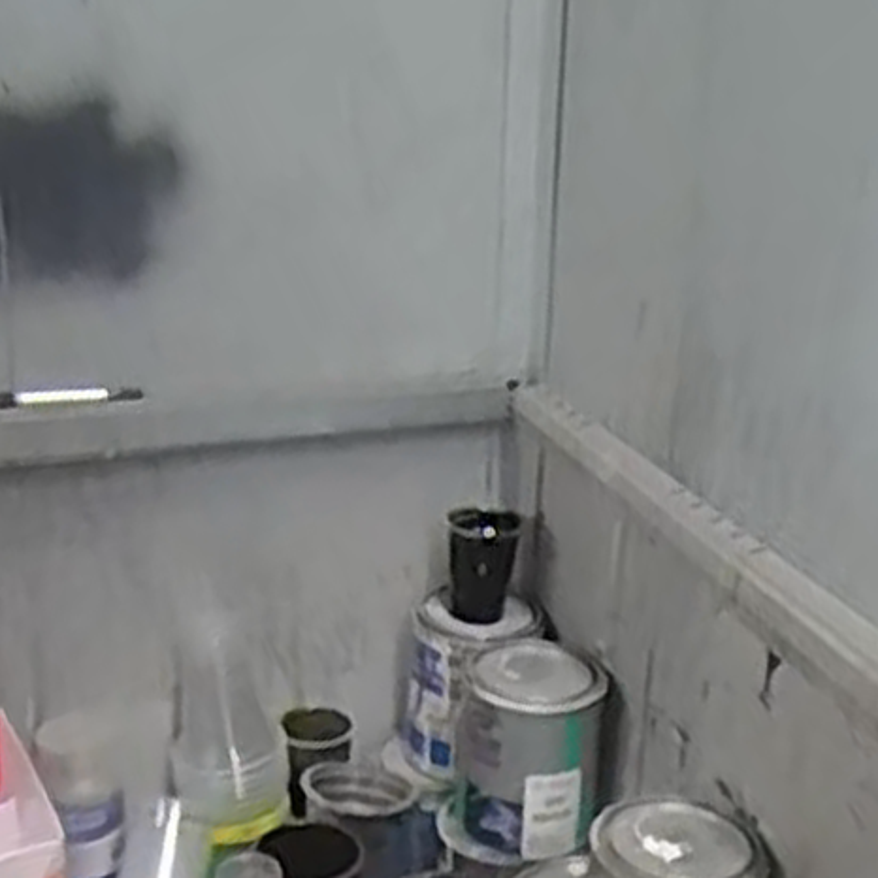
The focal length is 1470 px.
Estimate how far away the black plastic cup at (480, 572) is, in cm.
119.3
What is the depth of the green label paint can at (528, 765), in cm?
113.6
